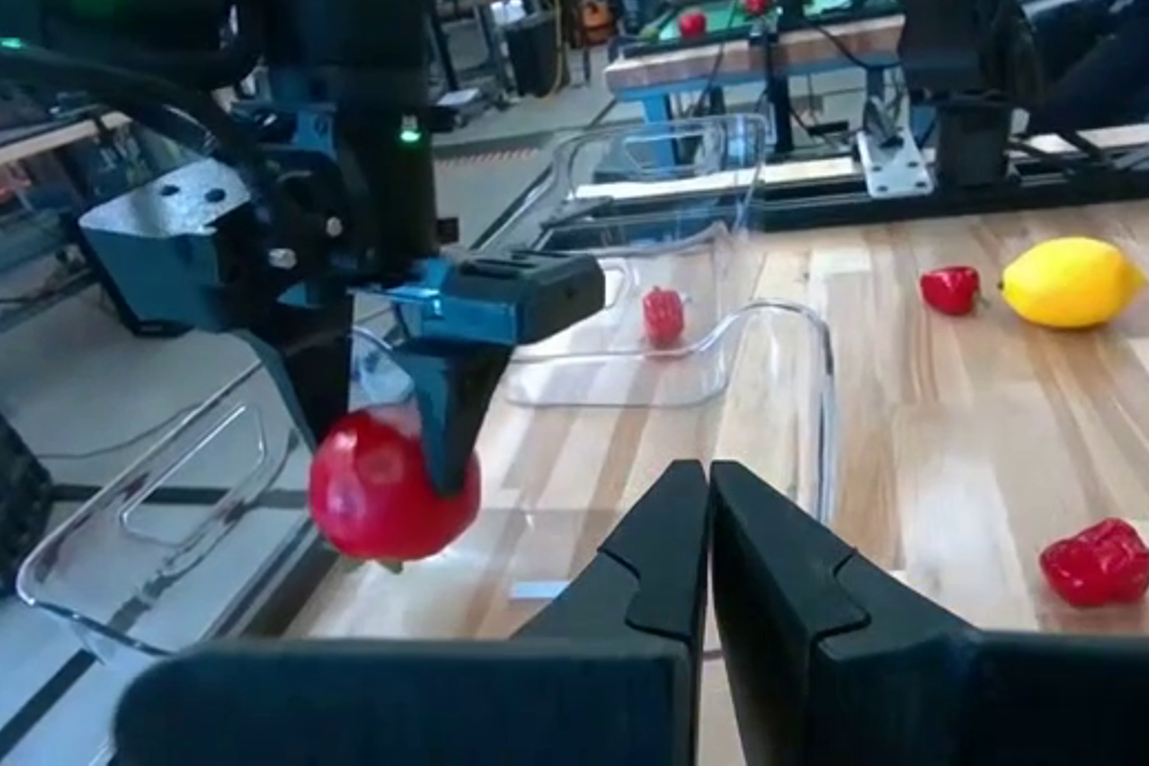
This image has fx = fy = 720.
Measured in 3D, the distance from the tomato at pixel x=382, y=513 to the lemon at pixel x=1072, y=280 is 37.2 cm.
